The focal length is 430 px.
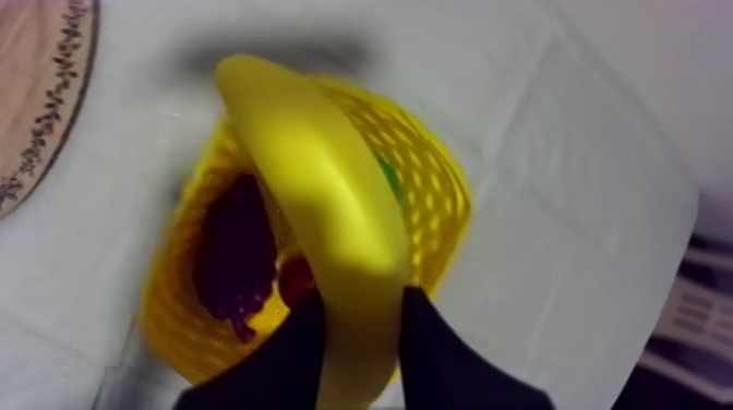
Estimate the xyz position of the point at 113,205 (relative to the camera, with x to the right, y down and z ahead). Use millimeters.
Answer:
(-211, -1, 291)

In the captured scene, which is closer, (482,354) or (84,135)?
(84,135)

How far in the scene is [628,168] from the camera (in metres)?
0.492

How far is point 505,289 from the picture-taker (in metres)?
0.440

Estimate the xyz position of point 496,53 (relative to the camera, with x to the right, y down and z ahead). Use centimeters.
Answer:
(11.8, -15.2, 39.4)

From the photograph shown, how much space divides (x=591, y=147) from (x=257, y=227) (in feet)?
1.272

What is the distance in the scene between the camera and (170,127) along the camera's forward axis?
30.0 centimetres

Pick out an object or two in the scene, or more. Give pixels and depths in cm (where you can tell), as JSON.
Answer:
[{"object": "banana", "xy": [316, 196]}, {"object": "yellow basket", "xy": [441, 185], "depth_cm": 30.4}]

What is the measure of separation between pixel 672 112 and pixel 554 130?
0.701 ft

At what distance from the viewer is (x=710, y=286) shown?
84.9 cm

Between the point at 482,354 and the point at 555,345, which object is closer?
the point at 482,354

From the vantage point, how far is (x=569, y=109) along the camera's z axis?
439mm

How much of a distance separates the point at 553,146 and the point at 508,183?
2.94 inches

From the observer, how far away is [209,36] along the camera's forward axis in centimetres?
30.0

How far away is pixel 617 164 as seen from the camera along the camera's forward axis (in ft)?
1.583

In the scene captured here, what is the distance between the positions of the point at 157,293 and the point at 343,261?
19.2cm

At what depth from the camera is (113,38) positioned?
0.271 m

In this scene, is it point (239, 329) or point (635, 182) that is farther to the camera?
point (635, 182)
